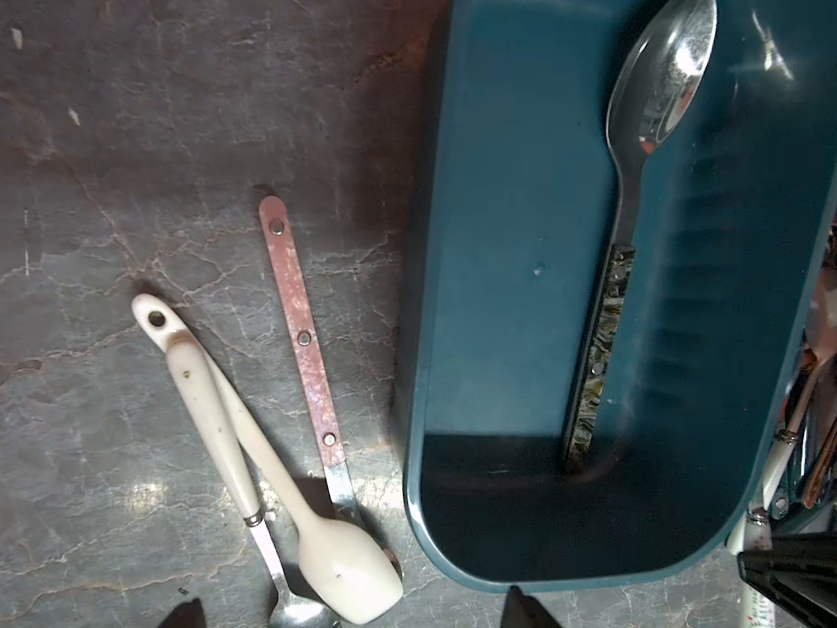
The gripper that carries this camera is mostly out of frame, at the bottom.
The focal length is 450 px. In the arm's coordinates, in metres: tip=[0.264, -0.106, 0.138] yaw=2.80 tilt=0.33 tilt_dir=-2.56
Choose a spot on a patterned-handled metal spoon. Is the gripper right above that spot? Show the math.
Patterned-handled metal spoon: pixel (648, 114)
Going straight down, the gripper lands at: (304, 423)
Offset right in the picture ≈ 0.161 m
Offset up in the picture ≈ 0.133 m
Picture right, in the arm's axes = (cos(yaw), sin(yaw)) = (cos(2.80), sin(2.80)) = (-0.942, 0.335)
Picture up, in the arm's axes = (-sin(yaw), cos(yaw)) = (-0.335, -0.942)
Move = offset right × picture right + offset up × picture up = 0.161 × (-0.942, 0.335) + 0.133 × (-0.335, -0.942) = (-0.196, -0.071) m
Target = tip + move = (0.264, -0.106) + (-0.196, -0.071) = (0.068, -0.177) m
Length of the move = √((-0.196)² + (-0.071)²) = 0.208 m
Lined up (within 0.02 m)? 0.208 ≥ 0.02, so no
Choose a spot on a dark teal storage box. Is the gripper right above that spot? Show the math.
Dark teal storage box: pixel (504, 251)
Going straight down, the gripper lands at: (304, 423)
Offset right in the picture ≈ 0.099 m
Offset up in the picture ≈ 0.076 m
Picture right, in the arm's axes = (cos(yaw), sin(yaw)) = (cos(2.80), sin(2.80)) = (-0.942, 0.335)
Picture up, in the arm's axes = (-sin(yaw), cos(yaw)) = (-0.335, -0.942)
Move = offset right × picture right + offset up × picture up = 0.099 × (-0.942, 0.335) + 0.076 × (-0.335, -0.942) = (-0.119, -0.038) m
Target = tip + move = (0.264, -0.106) + (-0.119, -0.038) = (0.145, -0.144) m
Length of the move = √((-0.119)² + (-0.038)²) = 0.125 m
Lined up (within 0.02 m)? 0.125 ≥ 0.02, so no
